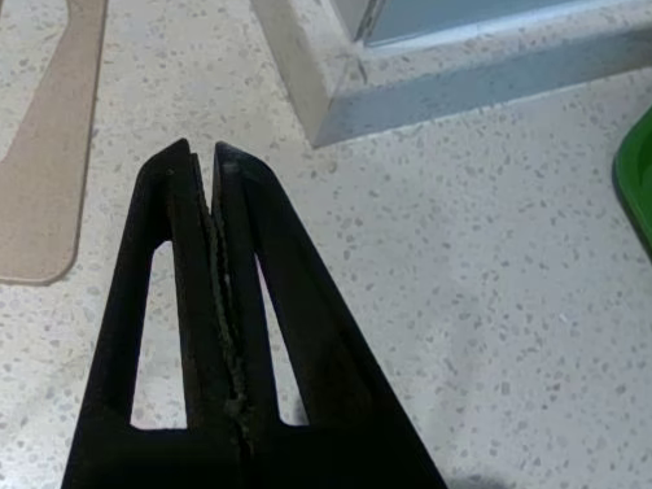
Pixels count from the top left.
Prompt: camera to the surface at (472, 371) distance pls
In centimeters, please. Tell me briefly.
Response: The distance between the lens and the surface at (472, 371) is 43.8 cm.

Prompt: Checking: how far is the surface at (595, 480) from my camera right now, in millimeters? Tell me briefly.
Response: The surface at (595, 480) lies at roughly 436 mm from the camera.

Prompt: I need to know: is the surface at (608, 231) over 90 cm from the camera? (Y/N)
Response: N

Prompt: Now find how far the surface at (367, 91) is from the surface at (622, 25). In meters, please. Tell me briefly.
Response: Measured in 3D, the distance from the surface at (622, 25) to the surface at (367, 91) is 0.139 m.

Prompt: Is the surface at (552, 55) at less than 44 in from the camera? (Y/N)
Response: Y

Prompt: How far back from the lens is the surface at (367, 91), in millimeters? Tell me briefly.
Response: The z-distance from the camera to the surface at (367, 91) is 421 mm.

